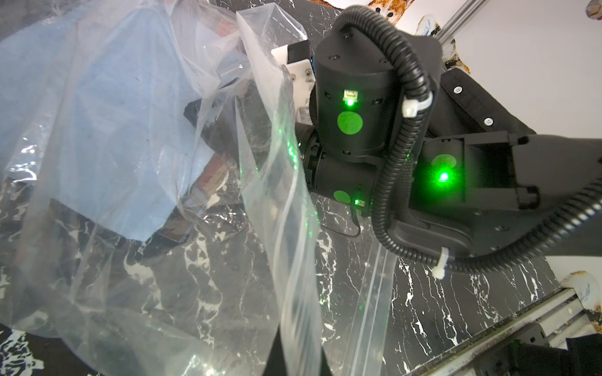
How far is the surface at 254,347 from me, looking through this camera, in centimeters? About 23.8 cm from the camera.
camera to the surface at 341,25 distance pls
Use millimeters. I'd say 129 mm.
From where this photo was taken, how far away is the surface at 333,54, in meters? Around 0.122 m.
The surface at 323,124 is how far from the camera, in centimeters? The camera is 14.6 cm from the surface at 323,124.
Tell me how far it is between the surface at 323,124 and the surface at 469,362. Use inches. Looks like 16.4 in.
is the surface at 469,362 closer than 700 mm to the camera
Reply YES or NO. YES
